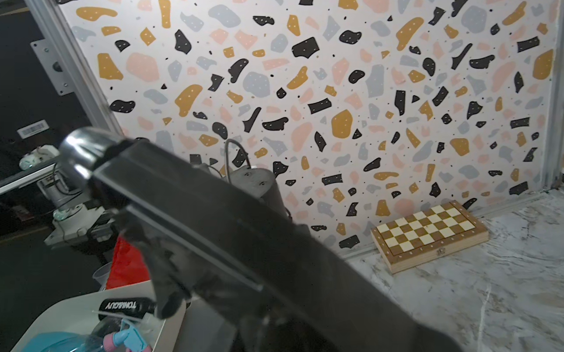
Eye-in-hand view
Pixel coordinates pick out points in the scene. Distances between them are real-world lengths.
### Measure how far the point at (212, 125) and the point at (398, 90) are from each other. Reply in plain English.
It comes to 0.436 m.

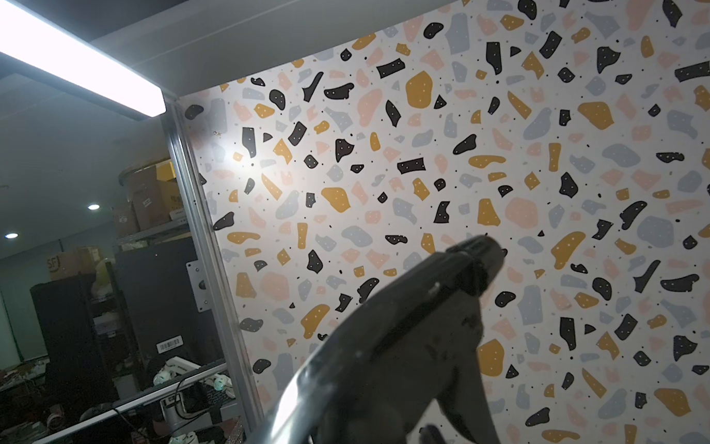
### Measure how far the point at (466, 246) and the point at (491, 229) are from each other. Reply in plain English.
It comes to 0.581 m.

